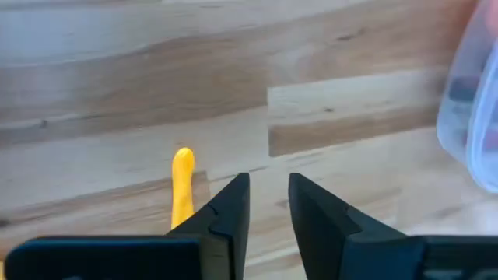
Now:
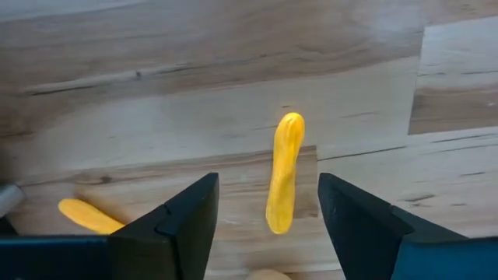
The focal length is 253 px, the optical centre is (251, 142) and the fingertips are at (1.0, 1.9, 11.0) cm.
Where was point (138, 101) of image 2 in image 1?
[43, 145]
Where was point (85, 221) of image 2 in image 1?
out of view
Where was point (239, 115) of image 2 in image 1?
[141, 152]
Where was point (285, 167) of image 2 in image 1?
[183, 189]
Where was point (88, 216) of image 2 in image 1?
out of view
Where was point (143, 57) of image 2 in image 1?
[47, 107]
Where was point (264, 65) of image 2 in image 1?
[159, 113]
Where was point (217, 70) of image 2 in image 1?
[120, 117]
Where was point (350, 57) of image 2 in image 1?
[222, 107]
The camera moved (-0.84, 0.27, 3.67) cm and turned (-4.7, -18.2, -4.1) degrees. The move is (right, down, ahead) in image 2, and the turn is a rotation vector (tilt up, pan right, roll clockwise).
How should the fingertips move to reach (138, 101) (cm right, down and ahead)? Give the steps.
Same point in image 1: (43, 145)
Lens distortion: small, but there's too little parallax to triangulate reliably
Depth by eye ≈ 10.9 cm
Right of the camera = (x - centre x) × depth / focal length = (138 - 251) × 10.9 / 253 = -4.9 cm
Down from the camera = (y - centre y) × depth / focal length = (101 - 142) × 10.9 / 253 = -1.8 cm
Offset = (right, down, depth) - fingertips = (-4.9, -1.8, 10.9) - (1.0, 1.9, 11.0) = (-5.9, -3.7, -0.1) cm
Would closing now pinch that exact spot? no
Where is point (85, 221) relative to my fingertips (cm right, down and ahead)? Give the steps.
Same point in image 1: out of view, so can't triangulate
Depth by eye ≈ 13.1 cm
Right of the camera = (x - centre x) × depth / focal length = (85 - 251) × 13.1 / 253 = -8.6 cm
Down from the camera = (y - centre y) × depth / focal length = (221 - 142) × 13.1 / 253 = 4.1 cm
Offset = (right, down, depth) - fingertips = (-8.6, 4.1, 13.1) - (1.0, 1.9, 11.0) = (-9.6, 2.2, 2.1) cm
Would closing now pinch that exact spot? no
